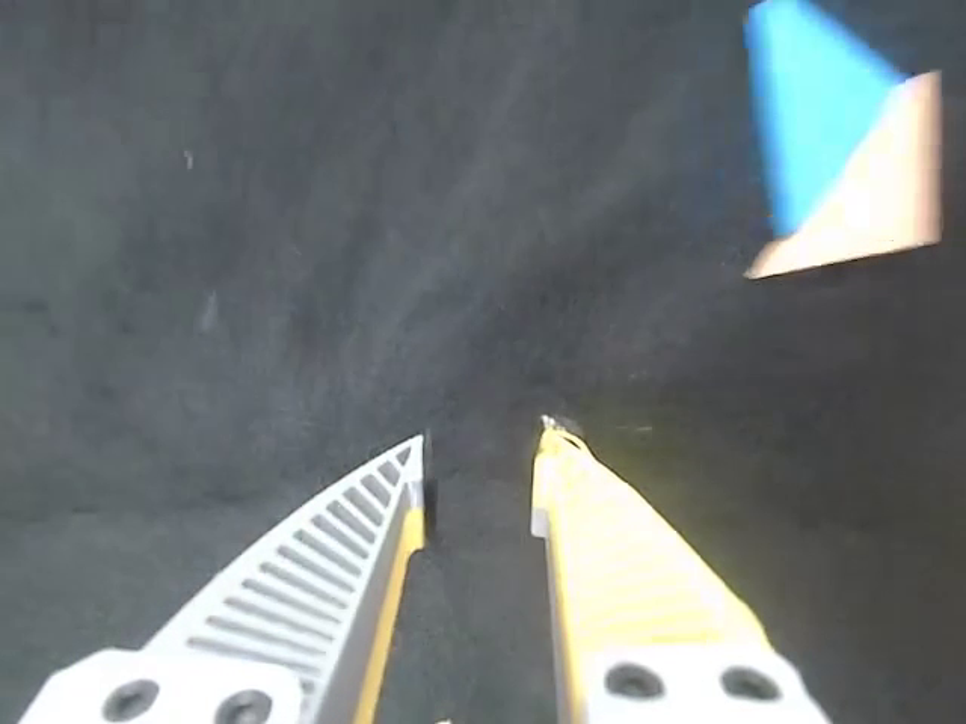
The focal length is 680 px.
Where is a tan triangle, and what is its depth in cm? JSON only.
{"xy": [868, 210], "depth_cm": 16.2}
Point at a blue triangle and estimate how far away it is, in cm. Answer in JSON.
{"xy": [815, 112], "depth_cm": 15.8}
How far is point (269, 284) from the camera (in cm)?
16.5
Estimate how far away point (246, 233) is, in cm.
16.2
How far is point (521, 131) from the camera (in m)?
0.161
